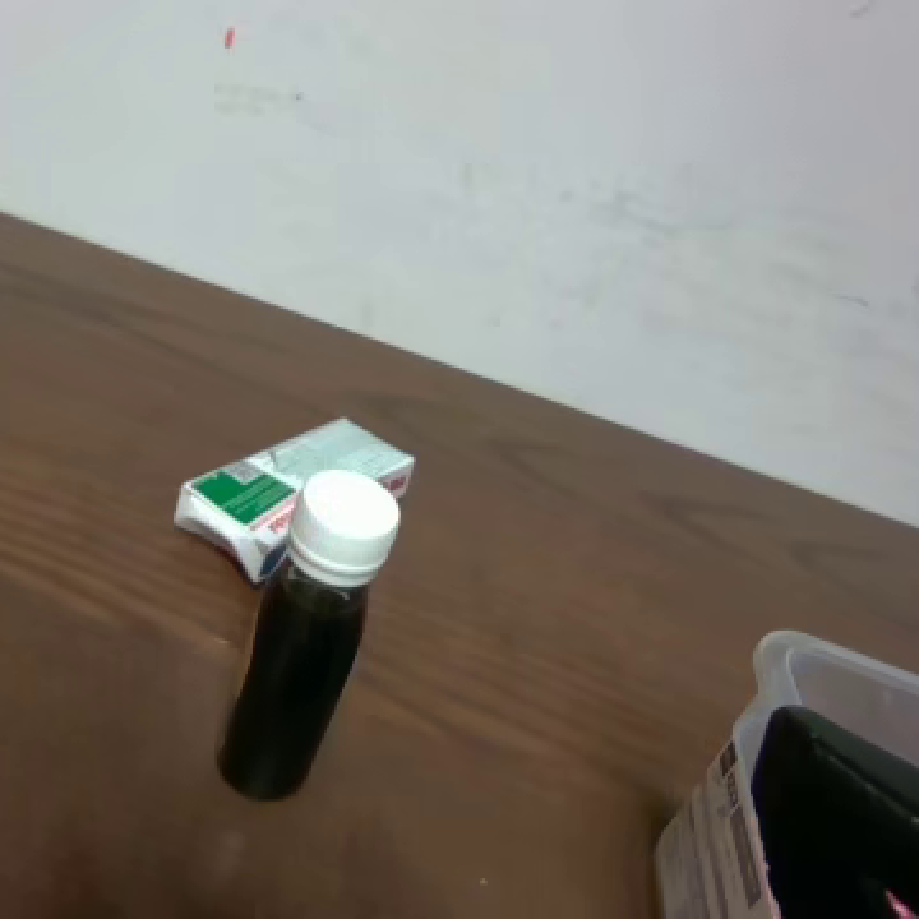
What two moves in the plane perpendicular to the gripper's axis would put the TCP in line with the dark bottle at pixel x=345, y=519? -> Move the gripper 1 mm to the right and 44 mm down.
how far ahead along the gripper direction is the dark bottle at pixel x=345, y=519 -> 129 mm in the pointing direction.
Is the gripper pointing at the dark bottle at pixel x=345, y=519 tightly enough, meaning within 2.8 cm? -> no
